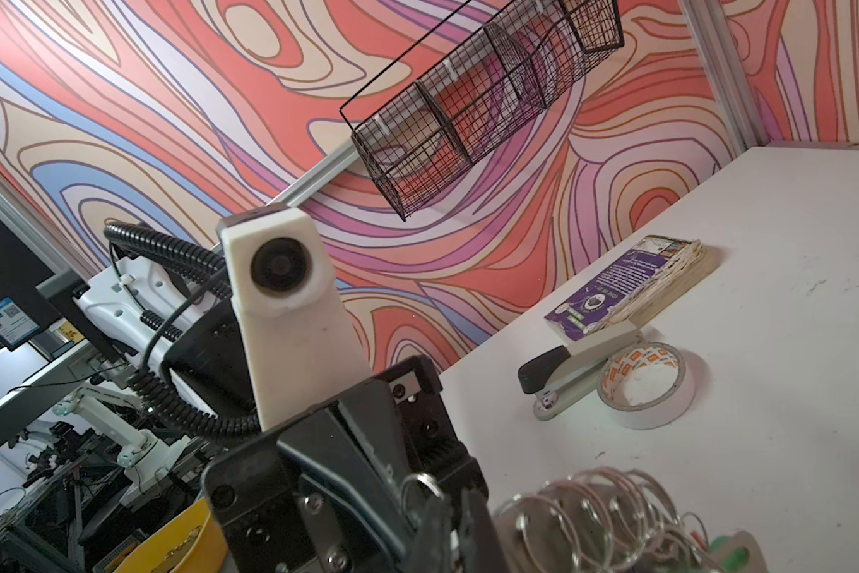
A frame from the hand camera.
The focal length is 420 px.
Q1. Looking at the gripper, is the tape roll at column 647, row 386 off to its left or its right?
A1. Right

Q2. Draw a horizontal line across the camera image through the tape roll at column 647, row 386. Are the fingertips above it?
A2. No

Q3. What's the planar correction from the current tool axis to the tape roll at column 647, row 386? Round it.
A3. 21 cm to the right and 20 cm down

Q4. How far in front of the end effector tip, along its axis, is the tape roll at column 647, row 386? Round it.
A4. 28 cm

